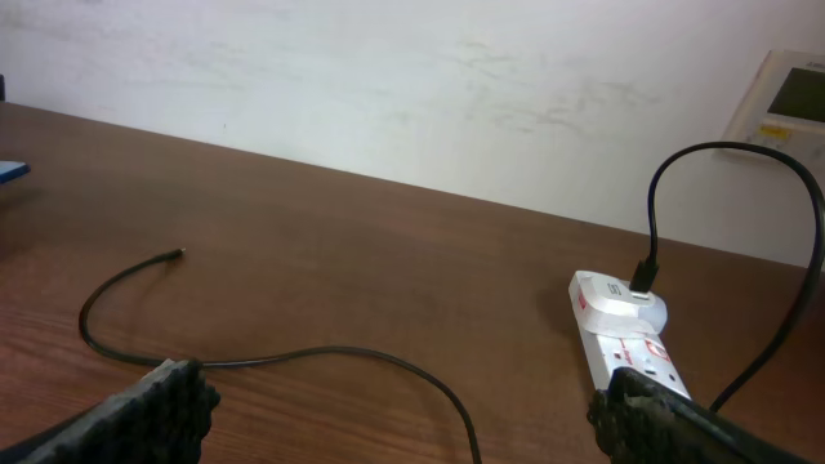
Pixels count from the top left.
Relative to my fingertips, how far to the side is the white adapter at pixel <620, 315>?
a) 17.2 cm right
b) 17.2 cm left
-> a
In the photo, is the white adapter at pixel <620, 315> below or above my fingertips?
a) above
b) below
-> a
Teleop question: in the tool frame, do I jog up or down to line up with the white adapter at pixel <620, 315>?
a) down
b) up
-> a
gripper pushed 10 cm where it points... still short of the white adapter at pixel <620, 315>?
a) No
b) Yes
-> b
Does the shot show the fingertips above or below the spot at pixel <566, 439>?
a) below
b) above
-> b
